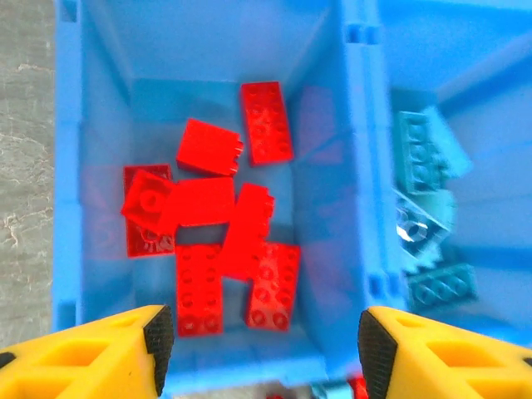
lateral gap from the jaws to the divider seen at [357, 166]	5 centimetres right
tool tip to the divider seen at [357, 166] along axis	9 centimetres
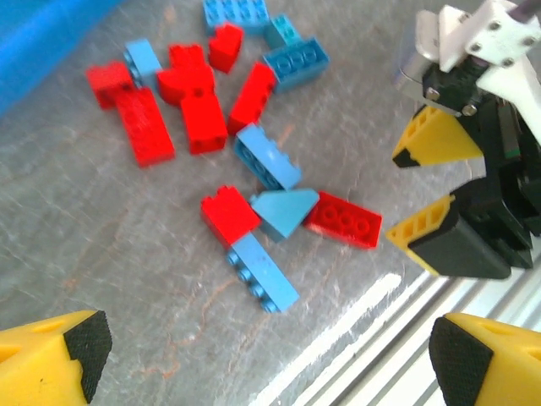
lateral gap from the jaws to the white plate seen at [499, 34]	8 centimetres right
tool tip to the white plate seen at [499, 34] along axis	7 centimetres
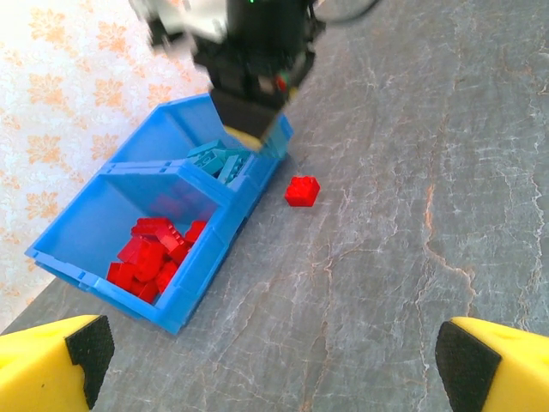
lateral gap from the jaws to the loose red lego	3 centimetres right
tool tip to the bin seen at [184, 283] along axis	21 centimetres
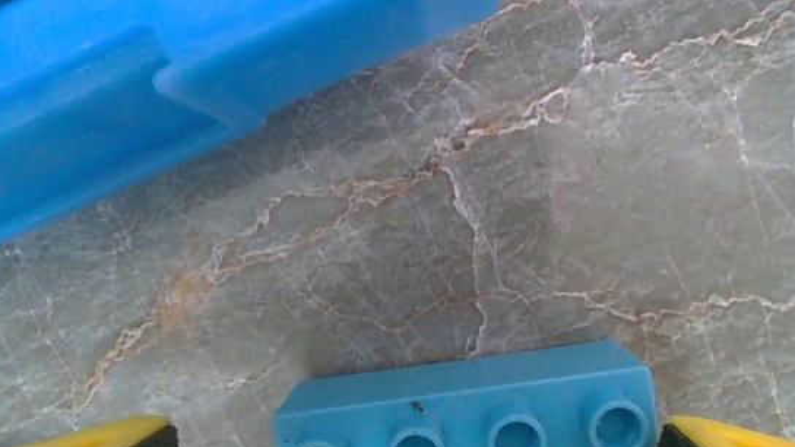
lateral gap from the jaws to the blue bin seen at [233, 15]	2 centimetres left
